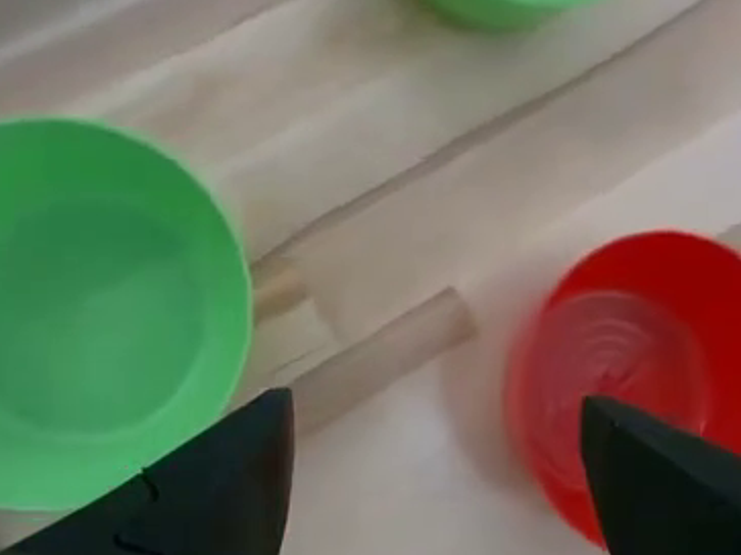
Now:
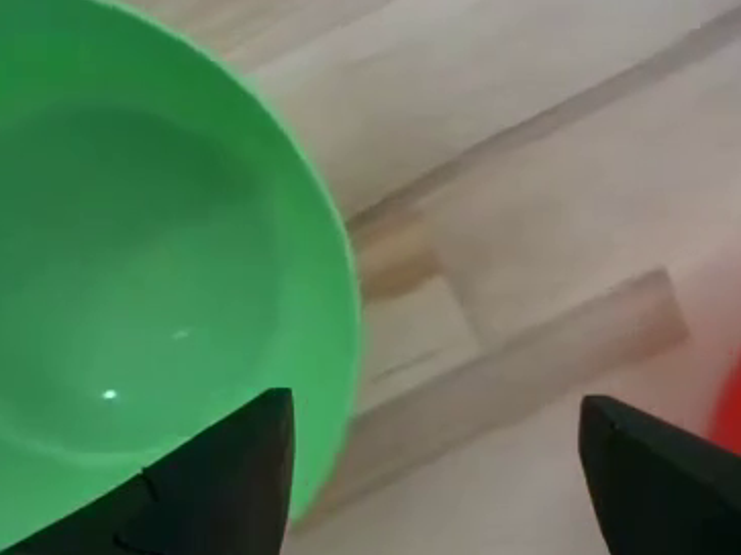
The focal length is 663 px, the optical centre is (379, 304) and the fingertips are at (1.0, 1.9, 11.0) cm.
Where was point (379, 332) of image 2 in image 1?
[270, 340]
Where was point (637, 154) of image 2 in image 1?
[426, 215]
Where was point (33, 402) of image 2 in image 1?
[37, 402]
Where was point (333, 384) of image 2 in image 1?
[231, 380]
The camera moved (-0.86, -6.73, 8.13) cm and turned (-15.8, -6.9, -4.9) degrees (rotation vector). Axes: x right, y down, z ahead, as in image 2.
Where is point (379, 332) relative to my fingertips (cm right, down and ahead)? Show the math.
Same point in image 1: (270, 340)
Lens distortion: small
Without the rotation = (270, 340) rotated by (15.8, 6.9, 4.9) degrees = (355, 149)
Parallax in y = 149 - 332 = -183 px
Pixels from centre = 149 - 304 = -155 px
Depth = (focal length × move down - pixels from centre × move ahead) / parallax = (663 × (-6.73) - (-155) × 8.13) / (-183) = (-4461.99 - (-1260.15)) / (-183) = -3201.84 / (-183) = 17.5 cm
Right of the camera = (x - centre x) × depth / focal length = (379 - 379) × 17.5 / 663 = 0.0 cm
Down from the camera = (y - centre y) × depth / focal length = (332 - 304) × 17.5 / 663 = 0.7 cm
Offset = (right, down, depth) - fingertips = (0.0, 0.7, 17.5) - (1.0, 1.9, 11.0) = (-1.0, -1.2, 6.5) cm
Between the fingers? no
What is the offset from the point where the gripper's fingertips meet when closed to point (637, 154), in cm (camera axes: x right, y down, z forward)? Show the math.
Same point in image 1: (426, 215)
Lens distortion: small
Without the rotation = (426, 215) rotated by (15.8, 6.9, 4.9) degrees = (531, 22)
Parallax in y = 22 - 154 = -132 px
Pixels from centre = 22 - 304 = -282 px
Depth = (focal length × move down - pixels from centre × move ahead) / parallax = (663 × (-6.73) - (-282) × 8.13) / (-132) = (-4461.99 - (-2292.66)) / (-132) = -2169.33 / (-132) = 16.4 cm
Right of the camera = (x - centre x) × depth / focal length = (637 - 379) × 16.4 / 663 = 6.4 cm
Down from the camera = (y - centre y) × depth / focal length = (154 - 304) × 16.4 / 663 = -3.7 cm
Offset = (right, down, depth) - fingertips = (6.4, -3.7, 16.4) - (1.0, 1.9, 11.0) = (5.4, -5.6, 5.4) cm
Between the fingers? no
